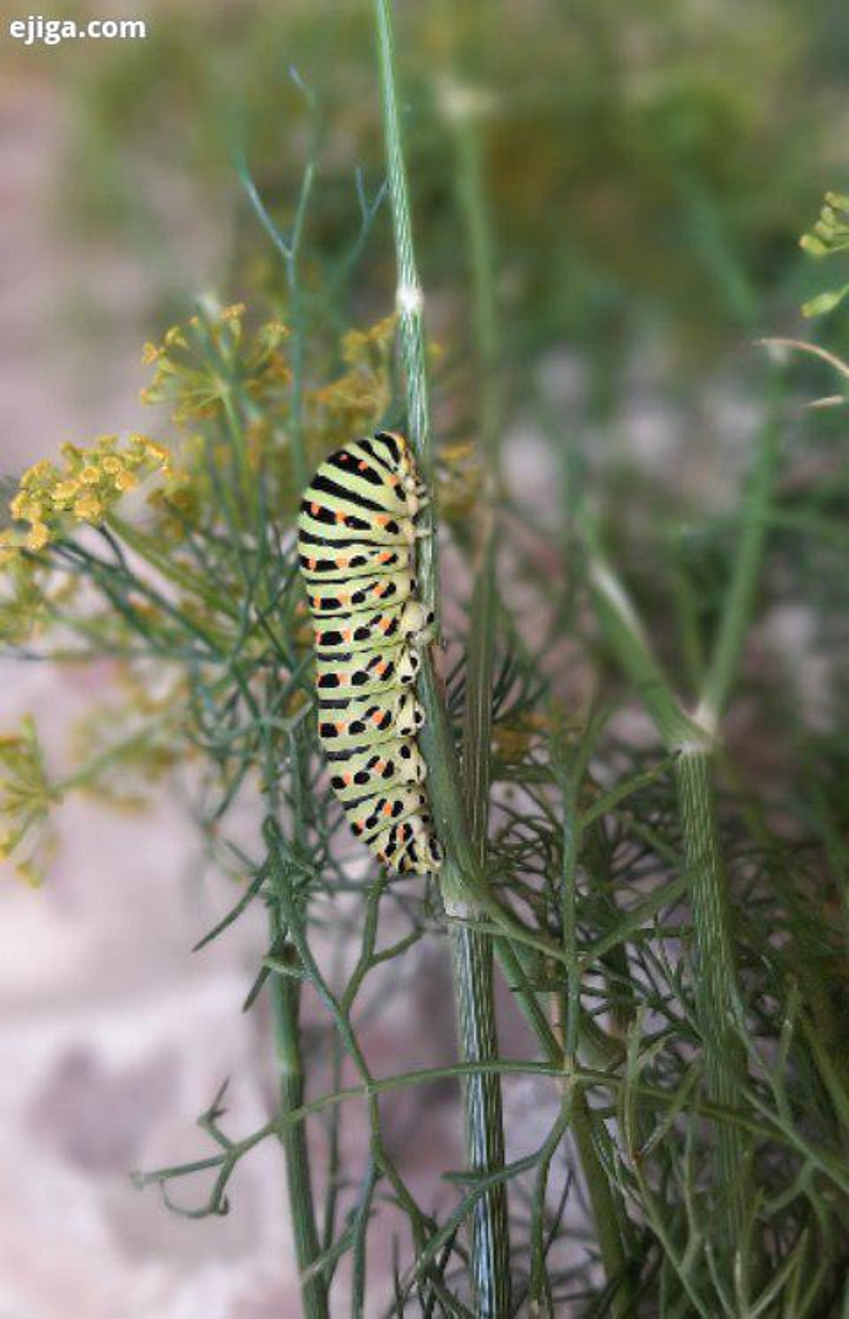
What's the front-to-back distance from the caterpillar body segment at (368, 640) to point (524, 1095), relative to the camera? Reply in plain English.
Compared with the caterpillar body segment at (368, 640), point (524, 1095) is farther from the lens by 5.0 cm.
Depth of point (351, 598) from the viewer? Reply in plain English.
From the lens, point (351, 598) is about 20.6 cm away.
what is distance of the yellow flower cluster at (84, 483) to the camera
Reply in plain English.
The camera's distance to the yellow flower cluster at (84, 483) comes out to 20.3 cm.
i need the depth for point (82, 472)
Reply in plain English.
Point (82, 472) lies at roughly 20.5 cm from the camera.
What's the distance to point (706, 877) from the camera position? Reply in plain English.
Point (706, 877) sits 21.5 cm from the camera.
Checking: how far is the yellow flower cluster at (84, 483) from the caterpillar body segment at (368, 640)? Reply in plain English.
The distance from the yellow flower cluster at (84, 483) to the caterpillar body segment at (368, 640) is 3.1 cm.
